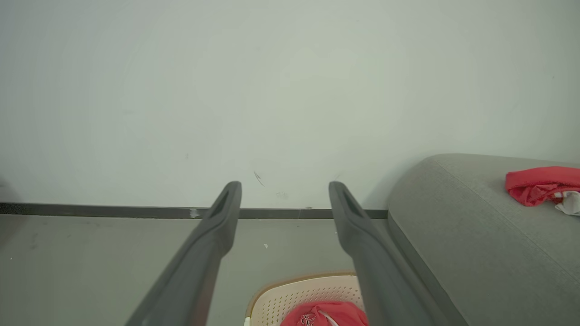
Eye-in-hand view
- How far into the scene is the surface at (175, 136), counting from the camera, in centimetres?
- 56.9 cm
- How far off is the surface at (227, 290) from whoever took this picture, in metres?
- 0.537 m
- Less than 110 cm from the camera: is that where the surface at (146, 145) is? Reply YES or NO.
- YES
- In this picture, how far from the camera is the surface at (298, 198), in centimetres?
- 74.7 cm
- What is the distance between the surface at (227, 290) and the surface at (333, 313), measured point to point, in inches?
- 10.3 in
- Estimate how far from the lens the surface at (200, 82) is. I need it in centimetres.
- 50.7 cm
